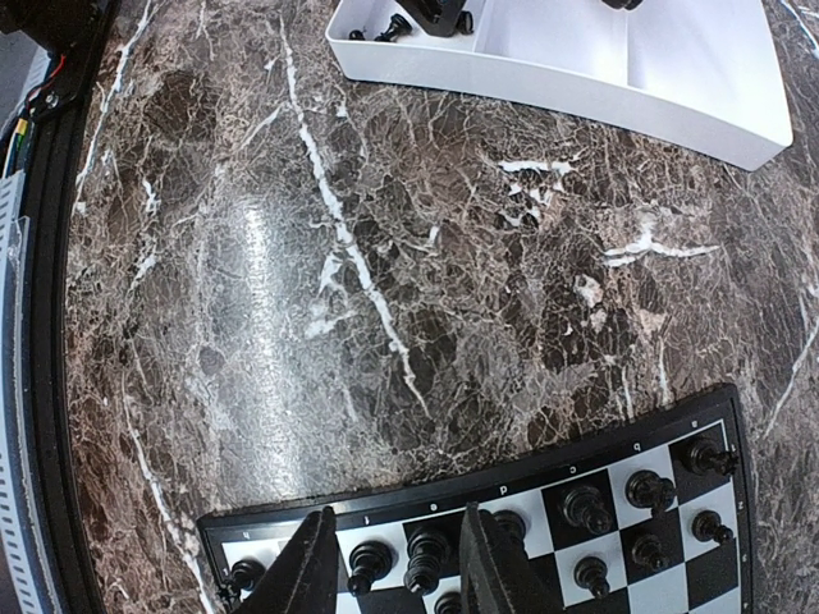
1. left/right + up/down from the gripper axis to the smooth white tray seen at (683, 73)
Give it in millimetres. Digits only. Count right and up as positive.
178, 130
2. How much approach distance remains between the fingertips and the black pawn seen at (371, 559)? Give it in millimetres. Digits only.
45
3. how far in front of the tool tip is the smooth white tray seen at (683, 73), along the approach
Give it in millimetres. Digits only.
188
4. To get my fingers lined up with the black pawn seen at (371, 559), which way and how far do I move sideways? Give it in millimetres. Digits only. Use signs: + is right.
-12
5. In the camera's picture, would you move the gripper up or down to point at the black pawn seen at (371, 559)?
down
